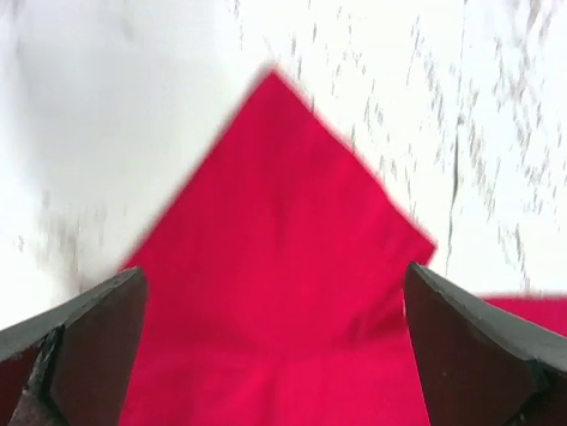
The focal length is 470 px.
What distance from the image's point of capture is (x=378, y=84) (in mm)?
297

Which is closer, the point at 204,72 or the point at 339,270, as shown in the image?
the point at 204,72

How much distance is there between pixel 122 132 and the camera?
231 mm

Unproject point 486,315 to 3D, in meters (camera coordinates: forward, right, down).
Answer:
(0.101, 0.044, 0.022)

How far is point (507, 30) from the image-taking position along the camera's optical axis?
1.123ft

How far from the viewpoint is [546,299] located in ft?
1.329

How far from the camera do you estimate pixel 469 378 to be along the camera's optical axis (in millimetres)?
99

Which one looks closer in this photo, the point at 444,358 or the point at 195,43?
the point at 444,358

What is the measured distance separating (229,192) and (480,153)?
7.79 inches

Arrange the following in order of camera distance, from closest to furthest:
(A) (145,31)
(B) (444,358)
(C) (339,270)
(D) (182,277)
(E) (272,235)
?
(B) (444,358) < (A) (145,31) < (D) (182,277) < (E) (272,235) < (C) (339,270)

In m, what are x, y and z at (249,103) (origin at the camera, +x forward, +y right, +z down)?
(0.259, -0.019, -0.060)

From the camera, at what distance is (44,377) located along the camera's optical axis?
0.276 ft

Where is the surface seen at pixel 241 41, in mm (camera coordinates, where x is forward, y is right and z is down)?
(252, -23, -92)

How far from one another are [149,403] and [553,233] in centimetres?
34.7

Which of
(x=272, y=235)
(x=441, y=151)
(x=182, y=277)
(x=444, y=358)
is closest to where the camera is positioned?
(x=444, y=358)

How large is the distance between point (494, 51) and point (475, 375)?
30.7 cm

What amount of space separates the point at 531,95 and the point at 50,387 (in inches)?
15.11

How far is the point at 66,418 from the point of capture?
0.303ft

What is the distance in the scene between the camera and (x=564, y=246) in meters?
0.409

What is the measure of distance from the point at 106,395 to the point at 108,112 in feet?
0.500

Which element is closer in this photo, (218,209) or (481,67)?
(218,209)

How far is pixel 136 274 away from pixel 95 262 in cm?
10.7

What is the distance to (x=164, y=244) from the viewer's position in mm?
246
